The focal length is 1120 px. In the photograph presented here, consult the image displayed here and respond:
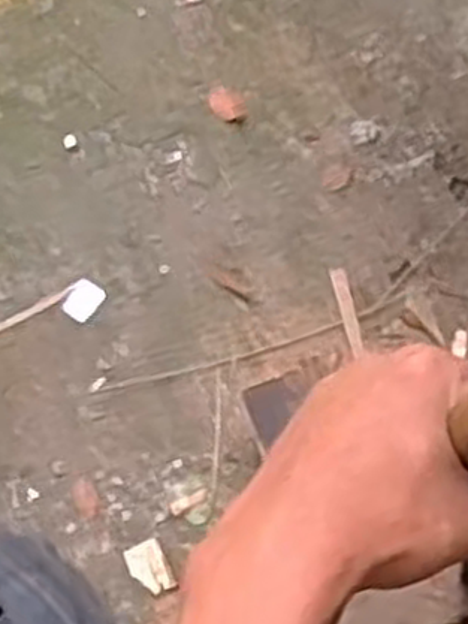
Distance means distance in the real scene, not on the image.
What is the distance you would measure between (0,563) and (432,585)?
251mm

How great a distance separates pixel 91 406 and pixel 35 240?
0.498 ft

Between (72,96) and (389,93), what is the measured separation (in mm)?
271

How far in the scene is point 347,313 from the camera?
0.891 m

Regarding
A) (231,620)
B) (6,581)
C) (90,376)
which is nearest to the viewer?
(231,620)

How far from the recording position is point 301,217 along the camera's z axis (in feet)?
3.045

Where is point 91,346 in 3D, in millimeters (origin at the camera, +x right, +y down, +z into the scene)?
(-113, 28, 899)

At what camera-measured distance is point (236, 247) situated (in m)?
0.919

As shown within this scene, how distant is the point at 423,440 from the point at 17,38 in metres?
0.736

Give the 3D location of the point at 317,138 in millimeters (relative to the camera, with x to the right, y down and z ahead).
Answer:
(71, -145, 952)

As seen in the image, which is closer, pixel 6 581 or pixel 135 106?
pixel 6 581

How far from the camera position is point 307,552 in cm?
34.5

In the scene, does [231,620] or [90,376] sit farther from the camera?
[90,376]

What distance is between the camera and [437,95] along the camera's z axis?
37.87 inches

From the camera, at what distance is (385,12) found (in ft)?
3.255

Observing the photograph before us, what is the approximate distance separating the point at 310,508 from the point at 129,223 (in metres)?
0.603

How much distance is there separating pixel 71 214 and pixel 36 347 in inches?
4.64

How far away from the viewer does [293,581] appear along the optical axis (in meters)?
0.338

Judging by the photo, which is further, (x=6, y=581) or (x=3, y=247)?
(x=3, y=247)

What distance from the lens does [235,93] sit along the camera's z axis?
38.20 inches

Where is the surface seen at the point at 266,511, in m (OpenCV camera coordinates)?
(0.011, 0.065, 0.363)

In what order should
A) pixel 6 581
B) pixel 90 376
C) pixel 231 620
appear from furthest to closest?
pixel 90 376
pixel 6 581
pixel 231 620

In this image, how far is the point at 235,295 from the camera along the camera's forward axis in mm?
905
